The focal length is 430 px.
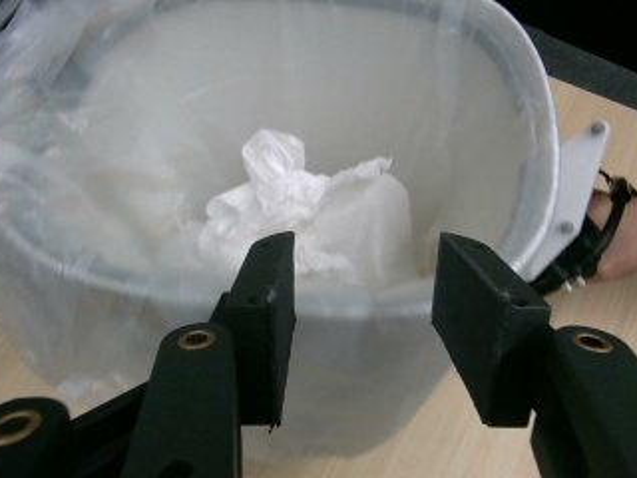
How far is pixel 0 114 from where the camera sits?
6.08 inches

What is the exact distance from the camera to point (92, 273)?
0.428 ft

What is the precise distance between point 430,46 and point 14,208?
0.640 feet

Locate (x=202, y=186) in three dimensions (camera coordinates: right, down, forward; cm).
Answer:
(-7.4, -3.4, 27.7)

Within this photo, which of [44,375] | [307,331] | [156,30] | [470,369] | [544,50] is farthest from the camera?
[544,50]

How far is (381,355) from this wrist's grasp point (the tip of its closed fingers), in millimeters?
34

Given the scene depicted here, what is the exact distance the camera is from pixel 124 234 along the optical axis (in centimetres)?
23.0

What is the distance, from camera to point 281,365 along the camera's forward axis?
83 millimetres

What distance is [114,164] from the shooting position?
0.199 meters

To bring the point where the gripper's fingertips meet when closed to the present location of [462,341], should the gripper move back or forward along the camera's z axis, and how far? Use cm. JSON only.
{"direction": "back", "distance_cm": 2.7}

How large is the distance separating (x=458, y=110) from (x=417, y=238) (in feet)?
0.305

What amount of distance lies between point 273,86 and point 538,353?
0.727ft

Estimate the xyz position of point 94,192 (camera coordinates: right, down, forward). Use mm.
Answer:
(-99, -21, 194)

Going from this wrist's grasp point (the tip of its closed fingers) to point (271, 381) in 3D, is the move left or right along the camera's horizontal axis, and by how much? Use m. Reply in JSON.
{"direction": "left", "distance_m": 0.020}

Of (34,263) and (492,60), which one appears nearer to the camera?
(34,263)

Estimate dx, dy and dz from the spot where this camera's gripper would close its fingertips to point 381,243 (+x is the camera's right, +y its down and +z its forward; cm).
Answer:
(2.5, -0.5, 14.3)

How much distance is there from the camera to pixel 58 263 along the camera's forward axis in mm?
132

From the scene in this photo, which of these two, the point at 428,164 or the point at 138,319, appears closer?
the point at 138,319

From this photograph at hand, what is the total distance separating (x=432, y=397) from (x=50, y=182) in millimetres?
300

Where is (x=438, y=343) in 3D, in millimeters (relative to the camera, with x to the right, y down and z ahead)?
(38, 33, 134)

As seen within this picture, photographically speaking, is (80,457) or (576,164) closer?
(80,457)

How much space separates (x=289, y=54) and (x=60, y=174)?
135 millimetres

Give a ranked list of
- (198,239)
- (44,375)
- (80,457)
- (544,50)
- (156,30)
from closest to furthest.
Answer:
(80,457), (44,375), (156,30), (198,239), (544,50)

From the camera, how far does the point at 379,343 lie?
0.127 meters

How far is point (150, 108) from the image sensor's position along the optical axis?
23.2 centimetres

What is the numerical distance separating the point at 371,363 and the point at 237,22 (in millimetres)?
191

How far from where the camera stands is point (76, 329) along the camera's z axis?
150mm
